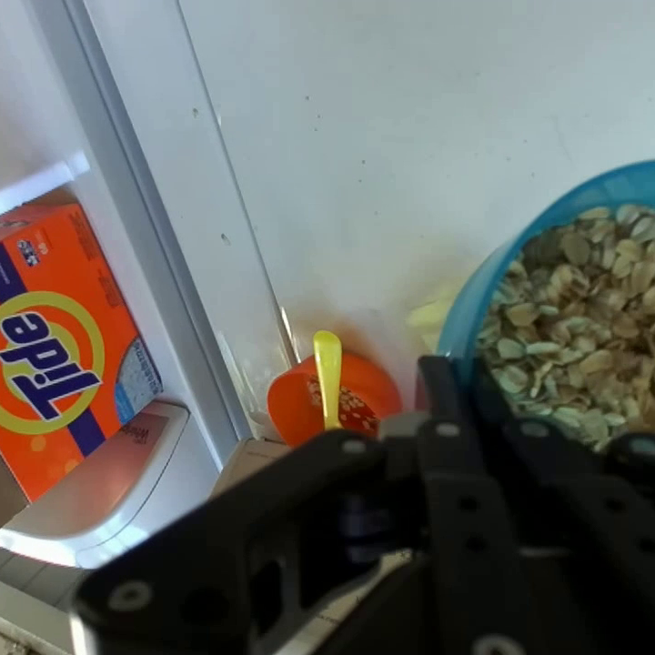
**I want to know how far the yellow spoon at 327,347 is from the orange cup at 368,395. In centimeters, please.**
Around 5.5 centimetres

